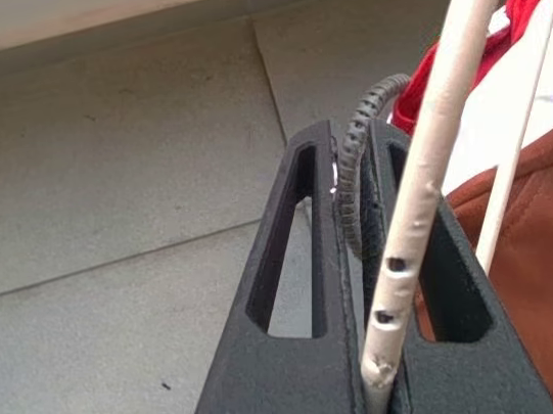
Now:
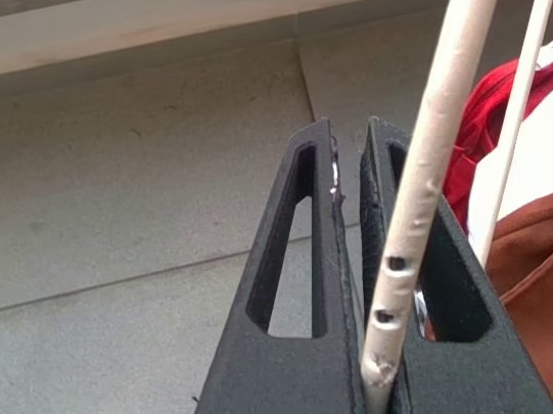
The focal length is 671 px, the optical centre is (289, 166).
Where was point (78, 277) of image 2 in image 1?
[38, 269]
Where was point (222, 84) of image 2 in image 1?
[177, 64]
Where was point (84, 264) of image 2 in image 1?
[44, 255]
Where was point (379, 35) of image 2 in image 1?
[335, 7]
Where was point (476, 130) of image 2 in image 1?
hidden
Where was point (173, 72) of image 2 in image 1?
[125, 54]
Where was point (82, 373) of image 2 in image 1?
[48, 366]
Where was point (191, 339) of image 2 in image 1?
[158, 326]
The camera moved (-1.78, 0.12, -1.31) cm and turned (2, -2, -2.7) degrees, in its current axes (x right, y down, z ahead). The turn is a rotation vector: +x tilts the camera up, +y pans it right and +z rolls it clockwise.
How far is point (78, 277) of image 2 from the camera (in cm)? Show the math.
In image 1: (38, 269)
Lens distortion: small
Corrected for the turn = (38, 269) rotated by (-2, 2, 2.7) degrees = (58, 280)
Shift in x = 58 - 78 = -20 px
Pixels from centre = 58 - 289 = -231 px
Depth = (focal length * move right - pixels from centre * move ahead) / shift = (671 * (-1.78) - (-231) * (-1.31)) / (-20) = (-1194.38 - 302.61) / (-20) = -1496.99 / (-20) = 74.8 cm
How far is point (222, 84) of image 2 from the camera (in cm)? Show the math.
In image 1: (177, 64)
Lens distortion: small
Corrected for the turn = (177, 64) rotated by (-2, 2, 2.7) degrees = (206, 84)
Shift in x = 206 - 222 = -16 px
Pixels from centre = 206 - 289 = -83 px
Depth = (focal length * move right - pixels from centre * move ahead) / shift = (671 * (-1.78) - (-83) * (-1.31)) / (-16) = (-1194.38 - 108.73) / (-16) = -1303.11 / (-16) = 81.4 cm
